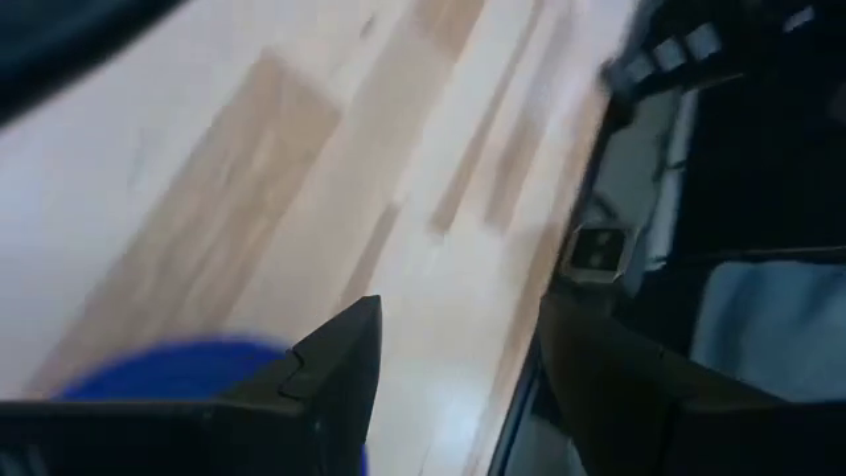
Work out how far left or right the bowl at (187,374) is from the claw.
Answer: 109 millimeters left
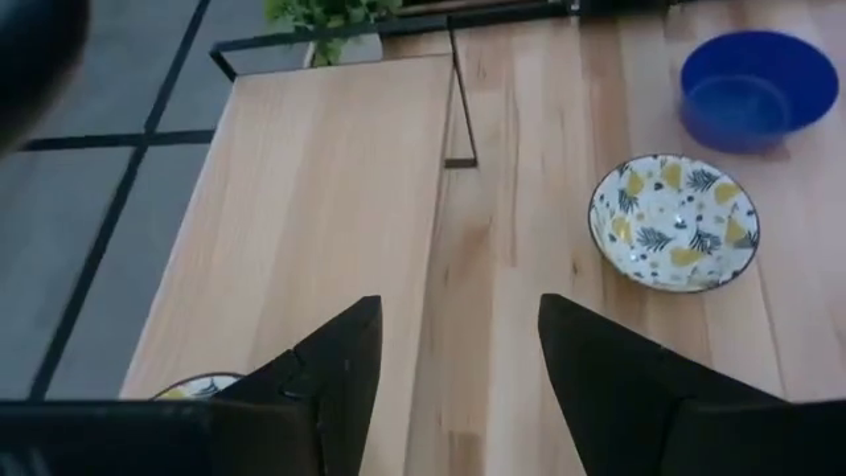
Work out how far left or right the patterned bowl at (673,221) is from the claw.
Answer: 214 millimeters right
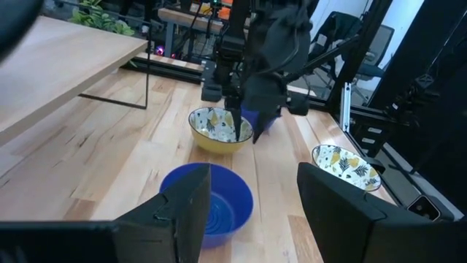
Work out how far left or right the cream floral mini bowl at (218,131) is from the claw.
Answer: 46 millimeters left
